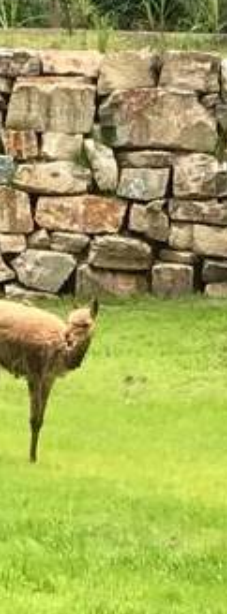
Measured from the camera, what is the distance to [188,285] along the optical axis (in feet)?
59.6

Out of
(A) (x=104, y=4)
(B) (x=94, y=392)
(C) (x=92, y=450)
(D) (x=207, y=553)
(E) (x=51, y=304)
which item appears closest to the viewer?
(D) (x=207, y=553)

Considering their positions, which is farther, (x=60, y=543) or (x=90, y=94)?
(x=90, y=94)

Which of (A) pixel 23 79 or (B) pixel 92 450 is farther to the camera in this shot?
(A) pixel 23 79

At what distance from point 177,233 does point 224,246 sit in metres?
0.54

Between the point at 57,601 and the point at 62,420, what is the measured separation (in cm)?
529

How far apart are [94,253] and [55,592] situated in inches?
460

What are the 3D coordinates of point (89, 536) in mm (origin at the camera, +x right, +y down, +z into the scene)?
(-115, 1083, 7603)

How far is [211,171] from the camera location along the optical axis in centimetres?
1795

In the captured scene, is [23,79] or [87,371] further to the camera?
[23,79]

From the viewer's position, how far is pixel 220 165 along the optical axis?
1800cm

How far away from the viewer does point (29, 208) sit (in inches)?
713

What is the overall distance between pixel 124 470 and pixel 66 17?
42.9ft

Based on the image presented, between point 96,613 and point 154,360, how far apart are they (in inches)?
323

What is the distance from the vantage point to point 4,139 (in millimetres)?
18185

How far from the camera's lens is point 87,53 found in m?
18.5

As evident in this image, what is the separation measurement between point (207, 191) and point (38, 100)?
84.0 inches

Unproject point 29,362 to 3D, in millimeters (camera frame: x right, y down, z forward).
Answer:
(-507, 332, 9735)

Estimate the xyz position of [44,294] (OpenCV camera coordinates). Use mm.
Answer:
(-770, -134, 18042)

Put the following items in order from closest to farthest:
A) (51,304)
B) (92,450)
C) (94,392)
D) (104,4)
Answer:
1. (92,450)
2. (94,392)
3. (51,304)
4. (104,4)

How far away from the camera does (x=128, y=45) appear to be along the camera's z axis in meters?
19.5

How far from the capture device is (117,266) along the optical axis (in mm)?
18125

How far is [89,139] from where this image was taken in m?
18.2
